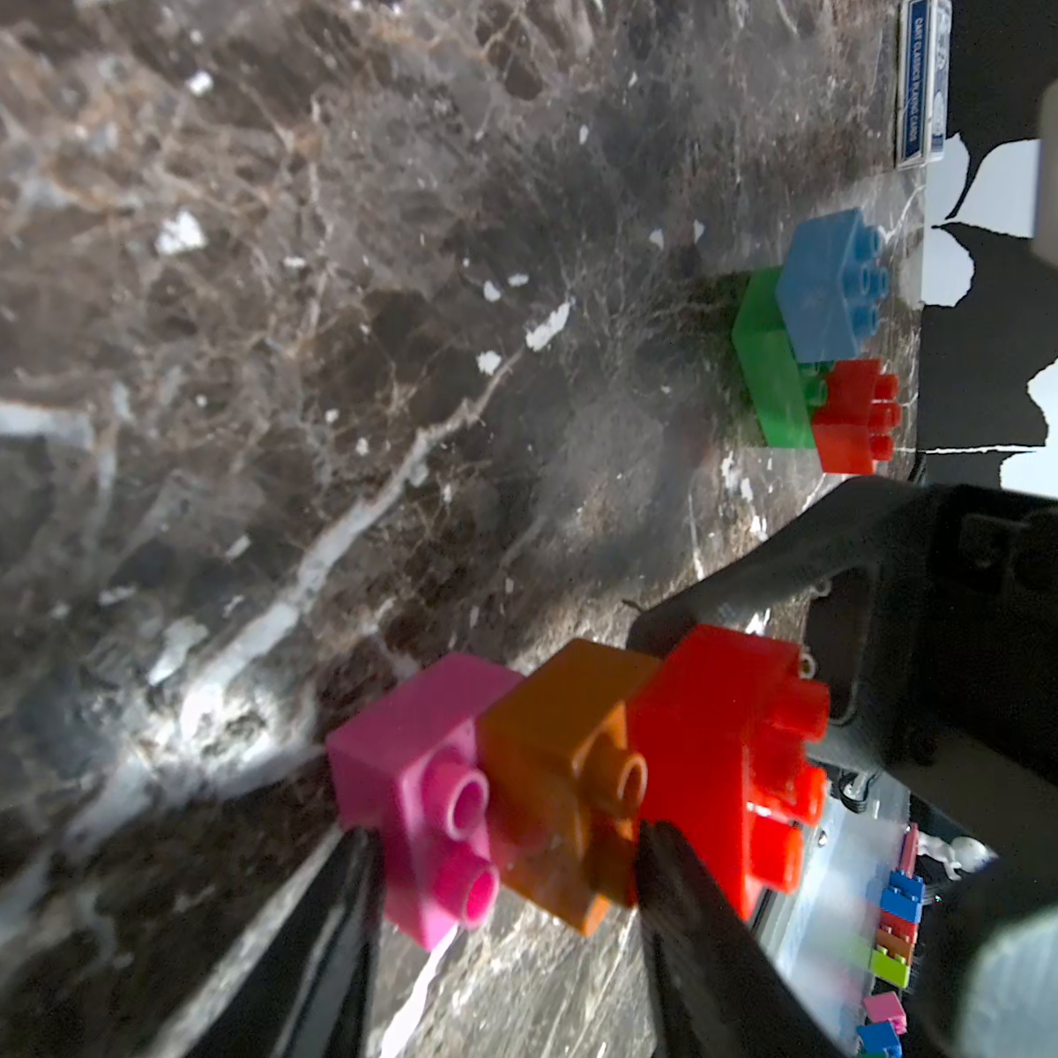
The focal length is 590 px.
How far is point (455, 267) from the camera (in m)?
0.113
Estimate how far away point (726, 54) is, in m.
0.195
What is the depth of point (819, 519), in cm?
13.4
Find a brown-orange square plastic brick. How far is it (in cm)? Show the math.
Position in the image: (564, 773)
Edges: (487, 776), (642, 794)
Size in the image = sqrt((642 - 487)**2 + (794 - 776)**2) = 156 px
Real size ~ 2.5 cm
Distance from the camera = focal length * real size / size in the image = 590 * 2.5 / 156 = 9.5 cm
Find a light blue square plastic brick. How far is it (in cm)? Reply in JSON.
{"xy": [835, 284], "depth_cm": 18.3}
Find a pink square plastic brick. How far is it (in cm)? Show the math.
Position in the image: (412, 787)
Edges: (335, 790), (486, 807)
Size in the image = sqrt((486 - 335)**2 + (807 - 790)**2) = 152 px
Real size ~ 2.5 cm
Distance from the camera = focal length * real size / size in the image = 590 * 2.5 / 152 = 9.7 cm
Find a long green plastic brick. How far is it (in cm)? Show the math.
Position in the image: (788, 387)
Edges: (752, 274), (813, 447)
Size in the image = sqrt((813 - 752)**2 + (447 - 274)**2) = 183 px
Real size ~ 7.0 cm
Distance from the camera = focal length * real size / size in the image = 590 * 7.0 / 183 = 22.6 cm
